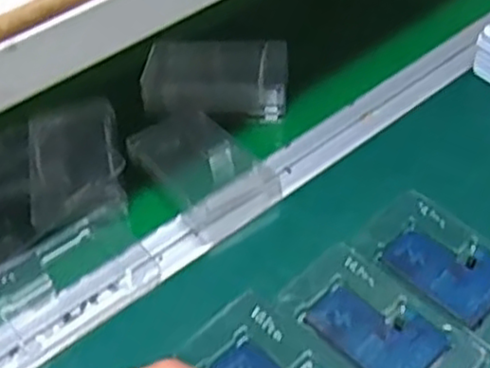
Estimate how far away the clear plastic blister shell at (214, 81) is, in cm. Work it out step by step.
Endpoints: (140, 79), (288, 81)
Real size ≈ 13.6 cm
Size in pixels = √((288 − 140)² + (81 − 79)²) = 148 px
Focal length ≈ 710 px
Depth = focal length × real size ÷ size in pixels = 710 × 13.6 ÷ 148 = 65.2 cm
